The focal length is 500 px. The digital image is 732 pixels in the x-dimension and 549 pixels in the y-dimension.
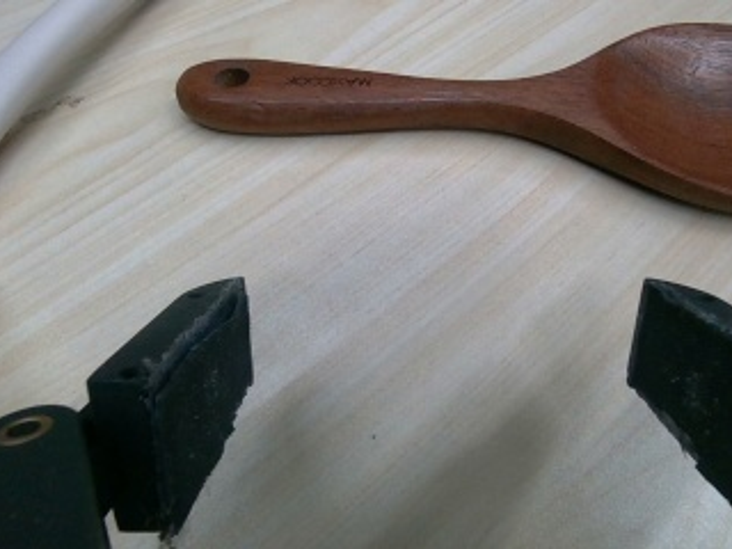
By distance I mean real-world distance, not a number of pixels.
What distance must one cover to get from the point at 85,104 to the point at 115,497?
0.141 meters

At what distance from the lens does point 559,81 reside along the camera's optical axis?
0.495ft

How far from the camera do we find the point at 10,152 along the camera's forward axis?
0.516ft

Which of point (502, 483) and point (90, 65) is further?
point (90, 65)

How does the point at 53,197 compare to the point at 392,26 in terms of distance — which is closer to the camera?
the point at 53,197

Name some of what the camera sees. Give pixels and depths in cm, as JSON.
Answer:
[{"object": "dark wooden spoon", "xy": [554, 108], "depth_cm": 14.6}]

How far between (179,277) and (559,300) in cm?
10.4

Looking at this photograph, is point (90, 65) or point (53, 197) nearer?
point (53, 197)

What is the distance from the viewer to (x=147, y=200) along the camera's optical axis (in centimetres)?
14.9

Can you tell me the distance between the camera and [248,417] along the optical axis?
12.1 centimetres

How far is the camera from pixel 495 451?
116 mm

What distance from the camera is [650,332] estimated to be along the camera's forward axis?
0.280 feet

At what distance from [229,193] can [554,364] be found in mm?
103

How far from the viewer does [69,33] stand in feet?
0.527

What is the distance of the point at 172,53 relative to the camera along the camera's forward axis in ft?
0.577

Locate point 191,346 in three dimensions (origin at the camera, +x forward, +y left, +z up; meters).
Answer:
(0.073, 0.025, -0.010)

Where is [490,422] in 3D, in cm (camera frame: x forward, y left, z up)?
(11.9, -3.1, -3.6)
